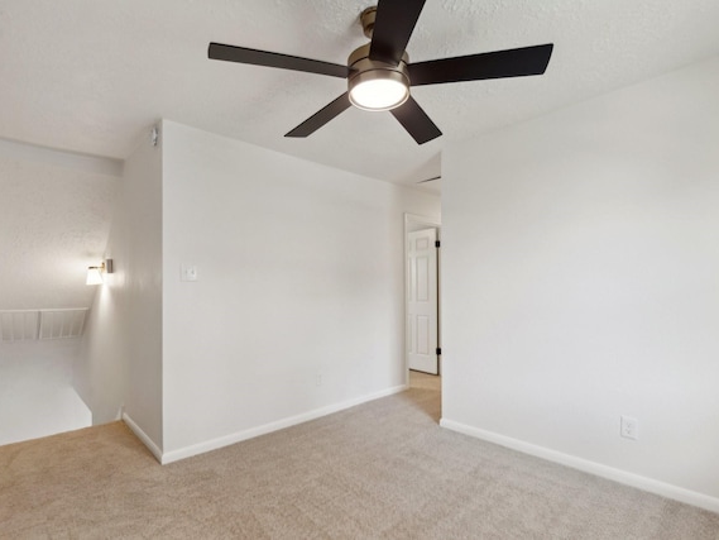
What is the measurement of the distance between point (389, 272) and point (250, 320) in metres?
1.67

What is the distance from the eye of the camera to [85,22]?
5.40 feet

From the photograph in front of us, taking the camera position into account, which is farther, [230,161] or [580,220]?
[230,161]

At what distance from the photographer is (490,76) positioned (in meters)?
1.55

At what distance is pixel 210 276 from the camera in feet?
9.31

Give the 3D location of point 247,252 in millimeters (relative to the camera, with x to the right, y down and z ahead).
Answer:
(-877, -138, 3042)

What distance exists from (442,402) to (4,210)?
4.09 m

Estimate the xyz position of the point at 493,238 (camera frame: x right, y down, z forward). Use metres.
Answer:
(1.00, -0.24, 2.92)

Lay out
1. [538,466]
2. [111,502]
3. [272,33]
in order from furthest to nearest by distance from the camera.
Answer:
[538,466] > [111,502] > [272,33]

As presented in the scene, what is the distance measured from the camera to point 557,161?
2.59 m

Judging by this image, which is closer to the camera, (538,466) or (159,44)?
(159,44)

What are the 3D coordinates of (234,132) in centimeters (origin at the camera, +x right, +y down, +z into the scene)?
(-91, -100, 283)

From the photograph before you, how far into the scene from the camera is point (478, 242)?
3.01 m

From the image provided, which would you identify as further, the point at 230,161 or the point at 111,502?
the point at 230,161

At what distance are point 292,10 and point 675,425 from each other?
2812mm

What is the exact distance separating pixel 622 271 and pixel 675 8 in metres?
1.31

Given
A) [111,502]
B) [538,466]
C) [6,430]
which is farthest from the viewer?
[6,430]

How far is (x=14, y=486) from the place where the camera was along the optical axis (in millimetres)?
2296

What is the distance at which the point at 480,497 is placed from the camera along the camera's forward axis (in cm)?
218

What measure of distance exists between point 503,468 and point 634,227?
1677mm

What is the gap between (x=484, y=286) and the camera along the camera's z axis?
9.77 ft

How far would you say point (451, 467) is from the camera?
2.53 meters

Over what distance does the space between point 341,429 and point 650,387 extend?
2.11m
